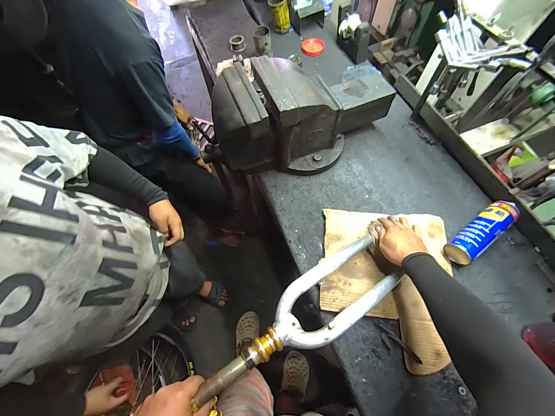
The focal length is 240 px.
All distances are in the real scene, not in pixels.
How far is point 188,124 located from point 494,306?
136.0 centimetres

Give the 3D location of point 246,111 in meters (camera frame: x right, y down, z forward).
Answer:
(-0.068, -0.210, 0.532)

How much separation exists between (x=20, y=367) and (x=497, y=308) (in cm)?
91.0

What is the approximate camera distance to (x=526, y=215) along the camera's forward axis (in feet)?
2.10

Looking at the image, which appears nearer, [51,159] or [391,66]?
[51,159]

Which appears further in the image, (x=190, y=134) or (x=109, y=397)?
(x=190, y=134)

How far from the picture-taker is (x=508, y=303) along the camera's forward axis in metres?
0.58

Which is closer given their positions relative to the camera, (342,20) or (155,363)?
(342,20)

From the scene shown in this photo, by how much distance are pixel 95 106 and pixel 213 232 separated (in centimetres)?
85.7

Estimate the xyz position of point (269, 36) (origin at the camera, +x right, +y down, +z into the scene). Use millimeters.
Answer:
(-32, -655, 936)

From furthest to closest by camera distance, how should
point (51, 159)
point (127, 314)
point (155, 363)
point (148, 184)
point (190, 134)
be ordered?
point (190, 134) > point (155, 363) > point (148, 184) > point (127, 314) > point (51, 159)

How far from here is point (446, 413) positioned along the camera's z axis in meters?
0.51

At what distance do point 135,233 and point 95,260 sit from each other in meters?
0.15

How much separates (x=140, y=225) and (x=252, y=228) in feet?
3.20

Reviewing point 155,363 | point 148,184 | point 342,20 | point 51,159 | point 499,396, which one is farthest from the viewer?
point 155,363

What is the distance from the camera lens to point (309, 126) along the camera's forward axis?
646mm

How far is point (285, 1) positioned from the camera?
97.7 cm

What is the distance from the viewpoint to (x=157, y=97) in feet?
2.30

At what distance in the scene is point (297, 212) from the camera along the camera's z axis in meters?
0.72

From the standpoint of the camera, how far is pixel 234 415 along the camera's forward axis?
0.58 m

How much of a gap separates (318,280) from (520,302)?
50.2 centimetres

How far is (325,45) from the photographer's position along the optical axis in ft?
3.37

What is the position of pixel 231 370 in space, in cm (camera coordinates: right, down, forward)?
(-8.0, 28.2, 42.6)
